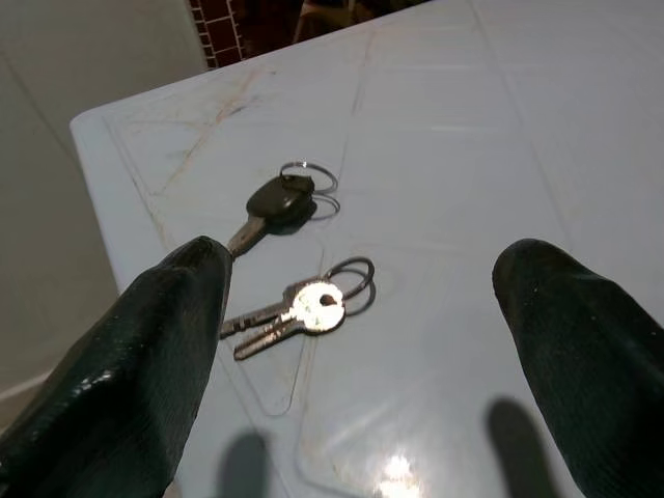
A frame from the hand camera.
What's the depth of the spot at pixel 463,471 in this frame?
Options: 4.3 cm | 7.3 cm | 12.2 cm
12.2 cm
What's the depth of the spot at pixel 330,135 in this frame?
Options: 28.7 cm | 19.8 cm | 13.6 cm | 41.6 cm
28.7 cm
What's the depth of the spot at pixel 196,121 in this frame?
Options: 50.2 cm | 33.4 cm | 22.2 cm | 14.8 cm
33.4 cm
What's the depth of the spot at pixel 382,174 in this frame?
Options: 24.2 cm | 40.4 cm | 67.6 cm
24.2 cm
What's the depth of the spot at pixel 253,192 in this frame?
Options: 35.3 cm | 24.4 cm
24.4 cm
What's the depth of the spot at pixel 228,395 in this frame?
Options: 14.9 cm | 8.8 cm
14.9 cm
What's the camera's distance to the spot at pixel 337,112?
Options: 57.7 cm | 195.4 cm | 106.1 cm | 31.3 cm
31.3 cm
